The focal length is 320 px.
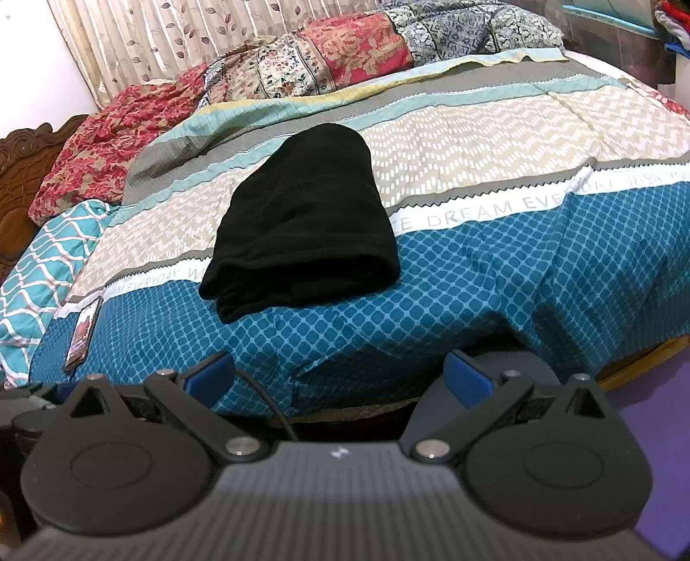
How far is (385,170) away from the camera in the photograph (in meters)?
0.42

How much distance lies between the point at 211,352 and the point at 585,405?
0.30 m

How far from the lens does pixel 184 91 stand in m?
0.96

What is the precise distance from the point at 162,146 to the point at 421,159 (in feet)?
2.68

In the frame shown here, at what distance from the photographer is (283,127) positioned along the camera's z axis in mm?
704

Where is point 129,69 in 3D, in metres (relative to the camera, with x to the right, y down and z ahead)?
(-1.039, -1.045, 1.111)

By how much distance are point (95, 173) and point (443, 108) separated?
1.06m

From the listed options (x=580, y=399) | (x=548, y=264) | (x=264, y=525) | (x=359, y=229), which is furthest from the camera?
(x=359, y=229)

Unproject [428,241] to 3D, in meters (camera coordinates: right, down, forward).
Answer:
(0.090, -0.035, 0.305)

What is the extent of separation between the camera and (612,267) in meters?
0.22

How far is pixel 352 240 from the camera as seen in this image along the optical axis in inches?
10.77

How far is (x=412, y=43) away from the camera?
679mm

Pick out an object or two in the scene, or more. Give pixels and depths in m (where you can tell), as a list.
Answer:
- phone [84, 335]: 0.436 m
- cable [268, 401]
- carved wooden headboard [22, 181]
- bedspread [496, 143]: 0.378 m

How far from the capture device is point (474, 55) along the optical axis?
64.4cm

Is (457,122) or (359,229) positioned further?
(457,122)

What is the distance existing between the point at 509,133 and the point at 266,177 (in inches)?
13.58

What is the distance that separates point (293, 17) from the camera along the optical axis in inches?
42.43

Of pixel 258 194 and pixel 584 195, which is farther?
pixel 258 194
